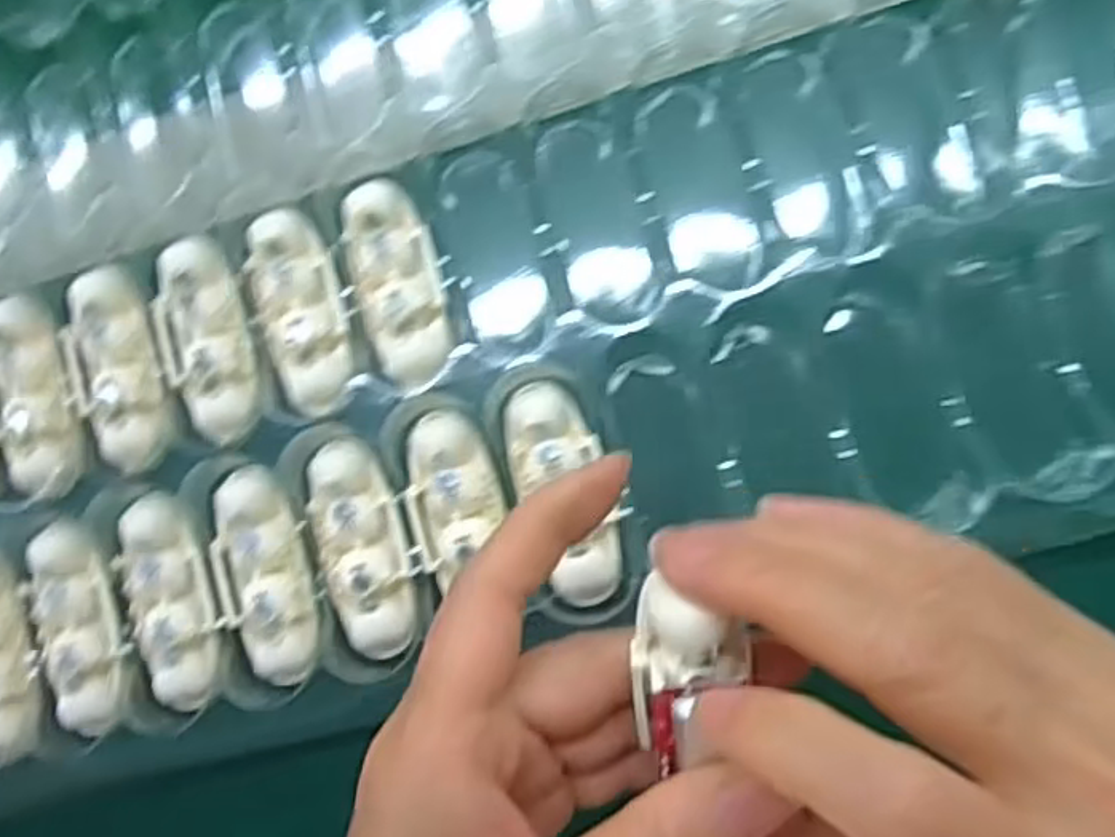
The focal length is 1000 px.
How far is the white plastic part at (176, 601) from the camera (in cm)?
30.3
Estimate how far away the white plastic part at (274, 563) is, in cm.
29.9
